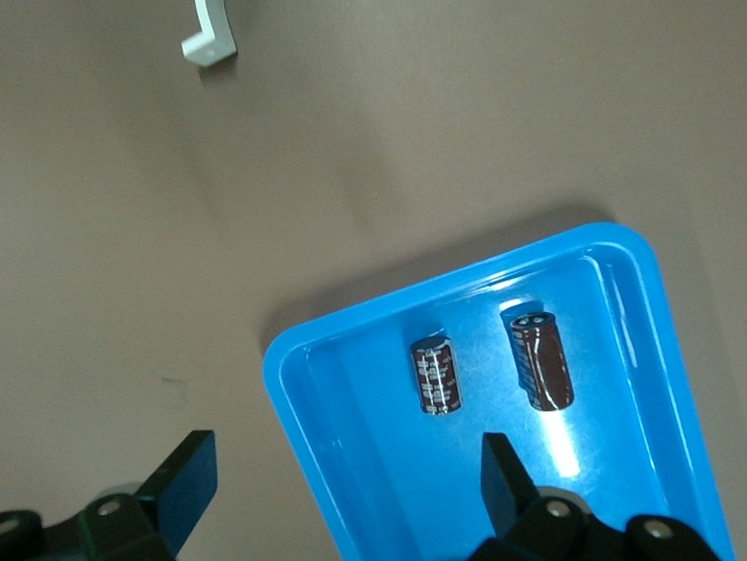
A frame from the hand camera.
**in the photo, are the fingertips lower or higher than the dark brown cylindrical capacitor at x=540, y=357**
The fingertips are lower in the photo.

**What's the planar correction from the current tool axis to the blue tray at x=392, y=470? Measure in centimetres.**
You'd move 2.2 centimetres to the right and 9.6 centimetres down.

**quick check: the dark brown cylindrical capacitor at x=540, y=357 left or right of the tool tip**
Right, that's it.

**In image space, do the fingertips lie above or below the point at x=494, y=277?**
In the picture, the fingertips are below the point at x=494, y=277.

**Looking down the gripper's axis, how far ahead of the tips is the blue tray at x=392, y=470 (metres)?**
Approx. 0.176 metres.

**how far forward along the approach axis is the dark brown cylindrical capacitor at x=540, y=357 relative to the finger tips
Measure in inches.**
About 5.1 inches along the axis.

